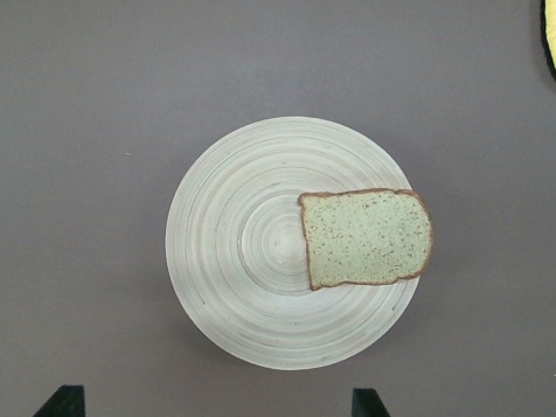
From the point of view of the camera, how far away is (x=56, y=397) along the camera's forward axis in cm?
13.3

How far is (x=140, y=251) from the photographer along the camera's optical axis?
1.825ft

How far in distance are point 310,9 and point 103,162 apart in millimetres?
306

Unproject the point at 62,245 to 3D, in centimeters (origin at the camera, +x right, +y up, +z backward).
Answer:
(-27.3, -4.7, -55.4)

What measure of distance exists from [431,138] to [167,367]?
17.08 inches

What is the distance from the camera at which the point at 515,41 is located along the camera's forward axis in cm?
54.1

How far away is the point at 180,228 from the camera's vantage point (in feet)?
1.69

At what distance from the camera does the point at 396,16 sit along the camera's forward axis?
536 mm

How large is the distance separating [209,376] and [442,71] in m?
0.47

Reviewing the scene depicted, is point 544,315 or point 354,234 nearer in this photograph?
point 354,234

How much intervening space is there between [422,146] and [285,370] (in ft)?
1.06

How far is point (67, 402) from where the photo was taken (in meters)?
0.13

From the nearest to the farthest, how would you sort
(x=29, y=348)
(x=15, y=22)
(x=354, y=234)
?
(x=354, y=234) < (x=15, y=22) < (x=29, y=348)

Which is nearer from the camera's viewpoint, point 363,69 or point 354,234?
point 354,234

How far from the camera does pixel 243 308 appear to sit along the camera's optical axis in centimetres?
52.9

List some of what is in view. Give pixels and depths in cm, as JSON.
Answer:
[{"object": "plate", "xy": [269, 320], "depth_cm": 53.0}, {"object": "bread", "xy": [365, 240], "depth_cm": 49.3}]

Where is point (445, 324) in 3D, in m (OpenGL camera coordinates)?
(0.207, -0.144, -0.569)

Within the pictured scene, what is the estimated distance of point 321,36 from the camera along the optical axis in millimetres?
537
